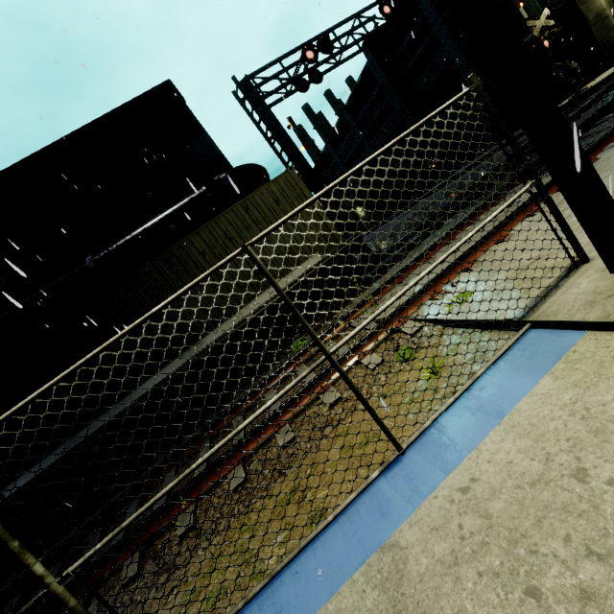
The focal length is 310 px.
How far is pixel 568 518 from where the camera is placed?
4.80 ft

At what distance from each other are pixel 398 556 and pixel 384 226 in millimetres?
36760

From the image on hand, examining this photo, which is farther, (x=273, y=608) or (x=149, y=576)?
(x=149, y=576)

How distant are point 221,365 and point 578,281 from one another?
737 cm

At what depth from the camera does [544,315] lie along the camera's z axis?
2.71m

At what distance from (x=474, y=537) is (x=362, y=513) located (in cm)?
84

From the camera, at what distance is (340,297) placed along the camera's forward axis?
10.7m

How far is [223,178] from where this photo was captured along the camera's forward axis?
1155 cm

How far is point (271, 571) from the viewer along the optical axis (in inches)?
95.3

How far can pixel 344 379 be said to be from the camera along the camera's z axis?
7.88 ft

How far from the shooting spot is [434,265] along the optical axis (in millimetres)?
2602

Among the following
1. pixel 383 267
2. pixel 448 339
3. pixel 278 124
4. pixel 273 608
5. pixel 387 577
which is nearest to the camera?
pixel 387 577

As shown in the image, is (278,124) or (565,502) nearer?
(565,502)

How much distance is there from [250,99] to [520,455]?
13.8 m

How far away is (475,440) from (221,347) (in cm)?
693

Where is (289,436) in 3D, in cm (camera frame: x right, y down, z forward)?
(-23, 167, 395)

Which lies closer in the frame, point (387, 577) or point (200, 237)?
point (387, 577)

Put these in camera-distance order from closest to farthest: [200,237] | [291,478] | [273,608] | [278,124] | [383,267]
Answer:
[273,608]
[291,478]
[200,237]
[383,267]
[278,124]

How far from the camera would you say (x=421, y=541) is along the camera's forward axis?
5.96 feet

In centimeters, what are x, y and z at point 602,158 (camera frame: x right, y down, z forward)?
(512, -257, 533)

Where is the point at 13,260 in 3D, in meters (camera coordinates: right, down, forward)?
(-10.81, -1.72, 11.33)

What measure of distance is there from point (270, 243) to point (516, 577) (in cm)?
807

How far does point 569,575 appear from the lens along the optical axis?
1298mm
